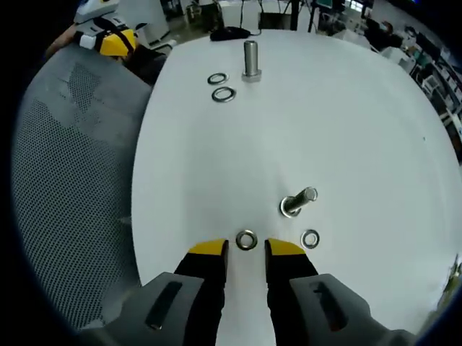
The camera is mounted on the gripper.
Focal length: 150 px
Operator: With the gripper opened to 0.9 cm, will the small washer seen at (246, 240) fit between the fingers?
Robot: No.
Operator: I'm trying to tell which is farther from the camera, the small washer seen at (246, 240) or the upright threaded stud seen at (250, 59).
Robot: upright threaded stud
